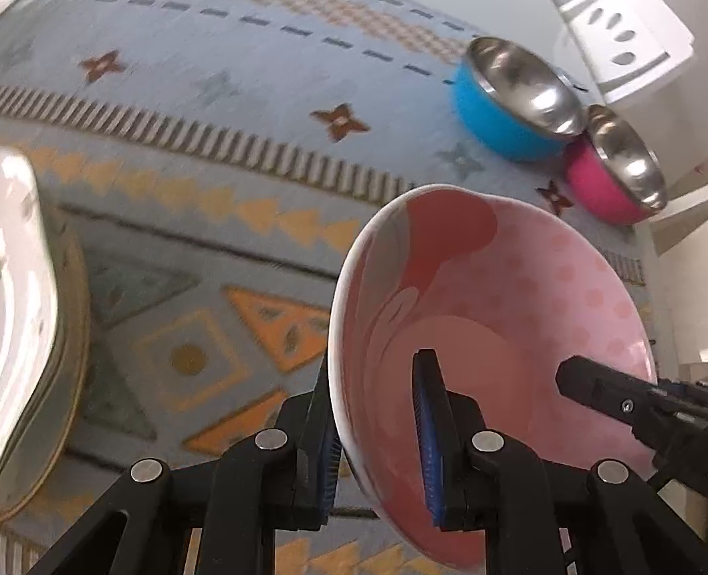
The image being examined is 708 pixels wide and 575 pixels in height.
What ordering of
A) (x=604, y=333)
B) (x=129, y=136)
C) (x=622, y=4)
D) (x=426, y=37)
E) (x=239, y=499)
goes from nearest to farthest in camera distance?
(x=239, y=499), (x=604, y=333), (x=129, y=136), (x=426, y=37), (x=622, y=4)

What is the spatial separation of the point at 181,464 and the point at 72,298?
0.093 m

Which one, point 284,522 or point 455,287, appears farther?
point 455,287

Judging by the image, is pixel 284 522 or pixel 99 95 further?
pixel 99 95

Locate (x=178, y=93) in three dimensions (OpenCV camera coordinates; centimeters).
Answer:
(-12.9, -13.6, 25.3)

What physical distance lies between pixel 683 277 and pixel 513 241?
58.5 centimetres

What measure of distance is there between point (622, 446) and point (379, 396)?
10.5 cm

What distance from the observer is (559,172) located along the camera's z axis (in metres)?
0.348

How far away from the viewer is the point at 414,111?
0.315 metres

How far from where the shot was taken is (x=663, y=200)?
298 mm

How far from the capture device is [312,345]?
8.64 inches

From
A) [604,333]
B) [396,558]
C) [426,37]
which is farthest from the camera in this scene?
[426,37]

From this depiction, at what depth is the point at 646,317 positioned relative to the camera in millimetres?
313

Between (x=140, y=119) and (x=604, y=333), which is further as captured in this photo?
(x=140, y=119)

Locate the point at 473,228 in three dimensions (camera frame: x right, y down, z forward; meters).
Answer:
(0.046, -0.023, 0.154)

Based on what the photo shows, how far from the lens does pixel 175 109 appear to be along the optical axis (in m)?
0.247

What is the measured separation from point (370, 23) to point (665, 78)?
50.9cm

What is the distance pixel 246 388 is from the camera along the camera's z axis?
20.0 cm

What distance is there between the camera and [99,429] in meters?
0.168

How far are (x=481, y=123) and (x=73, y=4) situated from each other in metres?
0.401

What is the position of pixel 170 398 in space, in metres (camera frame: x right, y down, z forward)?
(-0.092, 0.056, 0.186)

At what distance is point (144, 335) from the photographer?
0.632ft

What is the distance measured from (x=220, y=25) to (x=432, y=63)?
0.674 feet
